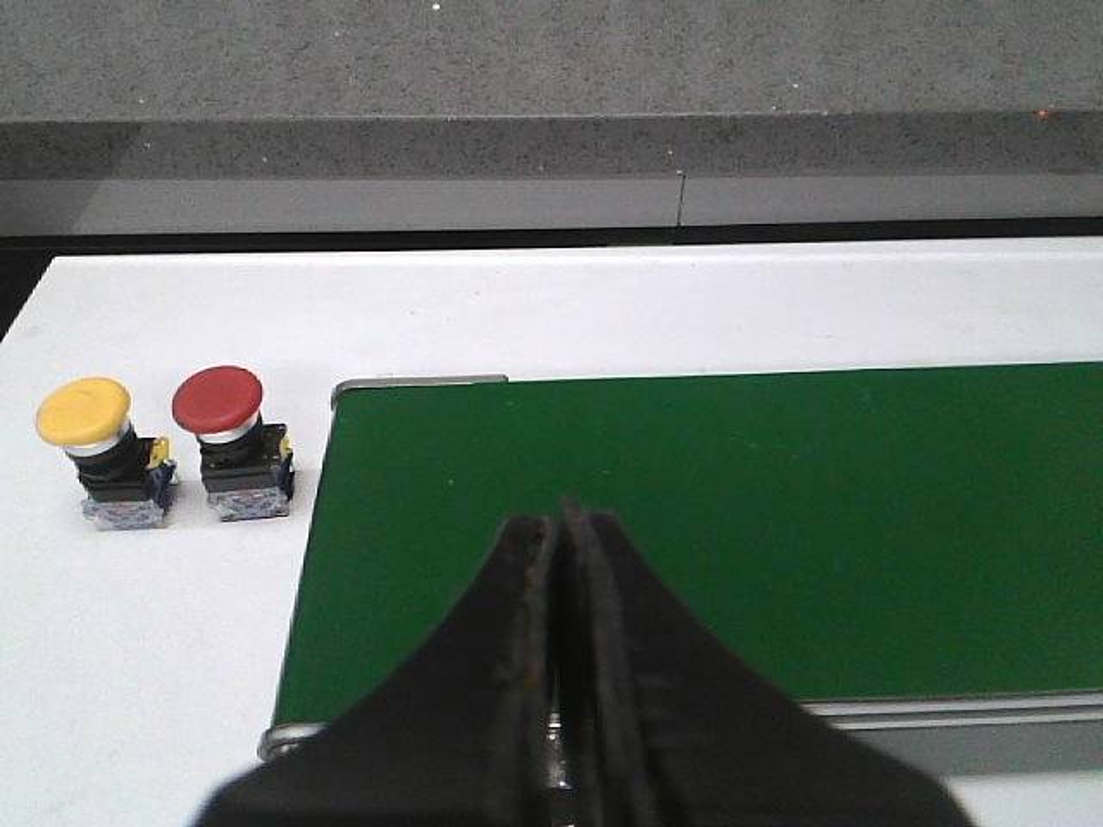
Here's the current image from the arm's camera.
Q1. Before the grasp: does the red button located at (216,400) fit within a 3.2 inches grip aperture?
a) No
b) Yes
A1. b

Q2. In this picture, how far from the camera is the red button located at (216,400)?
a) 4 inches
b) 7 inches
c) 15 inches
d) 2 inches
A2. c

